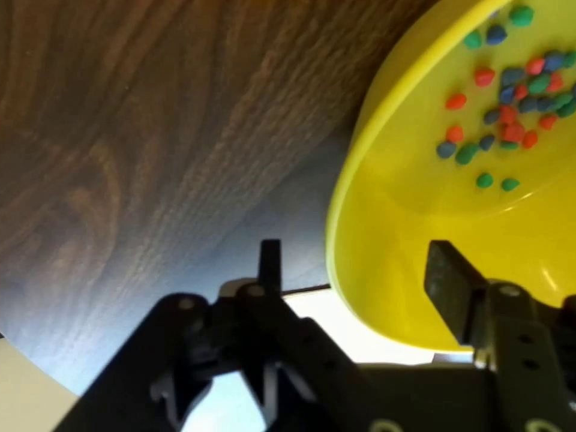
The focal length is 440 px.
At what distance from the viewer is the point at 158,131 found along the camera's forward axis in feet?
0.572

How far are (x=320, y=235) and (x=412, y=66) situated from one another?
0.435ft

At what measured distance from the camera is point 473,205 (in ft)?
0.739

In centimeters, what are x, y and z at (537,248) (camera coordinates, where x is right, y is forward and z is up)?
(12.1, 21.9, -1.6)

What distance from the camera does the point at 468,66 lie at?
0.173 m

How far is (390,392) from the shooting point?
0.278 ft

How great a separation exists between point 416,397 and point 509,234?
16.4 cm

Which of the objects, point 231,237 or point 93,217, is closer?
point 93,217

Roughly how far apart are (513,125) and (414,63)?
4.29 inches

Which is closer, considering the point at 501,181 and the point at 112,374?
the point at 112,374

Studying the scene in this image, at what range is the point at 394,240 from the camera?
210 millimetres

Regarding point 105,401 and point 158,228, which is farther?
point 158,228

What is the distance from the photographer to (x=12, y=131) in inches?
6.47

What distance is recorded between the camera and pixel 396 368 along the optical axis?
3.80 inches

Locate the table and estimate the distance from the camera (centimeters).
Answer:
[125, 179], 18.8 centimeters

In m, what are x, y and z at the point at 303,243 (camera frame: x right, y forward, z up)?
(0.008, 0.233, -0.015)

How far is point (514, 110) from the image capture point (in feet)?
0.621
